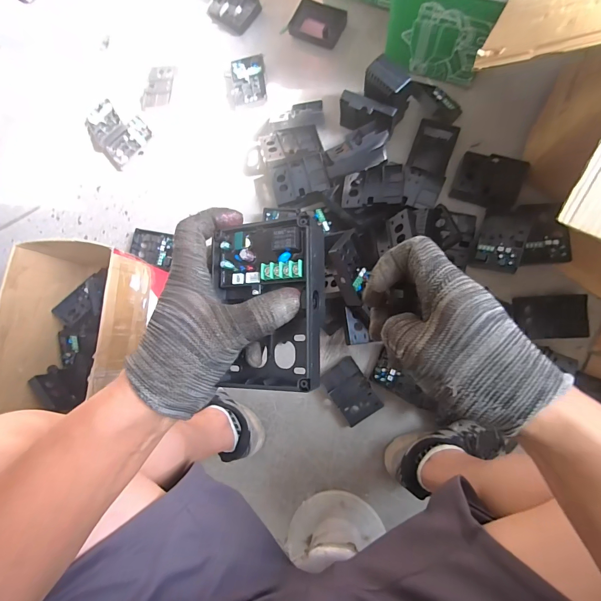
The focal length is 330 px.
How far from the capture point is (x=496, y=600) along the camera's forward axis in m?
0.30

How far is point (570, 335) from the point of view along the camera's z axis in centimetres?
64.2

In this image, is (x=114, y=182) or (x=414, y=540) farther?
(x=114, y=182)

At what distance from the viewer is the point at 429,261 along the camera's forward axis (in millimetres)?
227

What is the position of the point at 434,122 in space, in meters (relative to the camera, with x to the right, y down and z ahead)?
(0.291, -0.385, 0.722)

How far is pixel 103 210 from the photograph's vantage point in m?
0.85

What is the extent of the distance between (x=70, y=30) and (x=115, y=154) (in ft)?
1.33

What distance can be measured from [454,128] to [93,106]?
0.86 metres

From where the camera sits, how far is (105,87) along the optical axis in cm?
84.3

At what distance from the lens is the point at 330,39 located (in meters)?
0.80

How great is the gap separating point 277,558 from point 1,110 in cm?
121.5

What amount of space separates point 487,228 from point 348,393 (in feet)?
1.47

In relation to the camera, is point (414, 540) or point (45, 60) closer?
point (414, 540)

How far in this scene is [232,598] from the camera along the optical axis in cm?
35.5

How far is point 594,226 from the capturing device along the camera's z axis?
37.9 centimetres

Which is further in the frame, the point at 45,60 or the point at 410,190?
the point at 45,60

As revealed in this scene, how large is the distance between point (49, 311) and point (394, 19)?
953mm

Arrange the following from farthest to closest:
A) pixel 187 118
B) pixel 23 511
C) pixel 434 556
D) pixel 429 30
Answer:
pixel 187 118 > pixel 429 30 > pixel 434 556 > pixel 23 511

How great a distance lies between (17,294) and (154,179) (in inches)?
15.31

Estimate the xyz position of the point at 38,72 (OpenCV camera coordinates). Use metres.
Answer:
(-0.685, -0.594, 0.870)

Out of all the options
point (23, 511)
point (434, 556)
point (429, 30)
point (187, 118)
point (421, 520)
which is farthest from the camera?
point (187, 118)

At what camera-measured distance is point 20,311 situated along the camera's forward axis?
0.68 meters

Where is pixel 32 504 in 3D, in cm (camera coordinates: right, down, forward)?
(-16.6, 12.6, 20.6)
